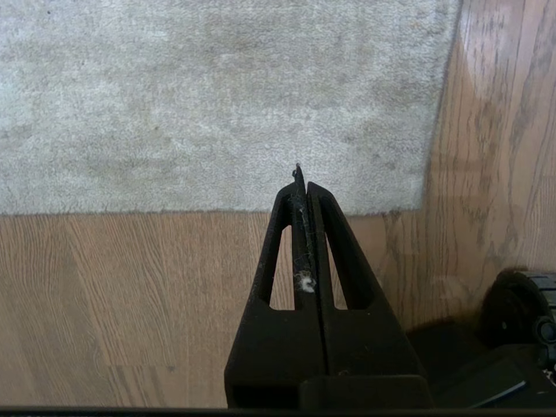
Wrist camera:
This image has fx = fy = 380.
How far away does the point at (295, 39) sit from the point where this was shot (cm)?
41

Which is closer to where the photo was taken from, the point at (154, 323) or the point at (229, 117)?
point at (229, 117)

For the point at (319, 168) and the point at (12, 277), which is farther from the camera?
point at (12, 277)

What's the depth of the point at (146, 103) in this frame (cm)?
44

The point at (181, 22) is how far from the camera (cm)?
41

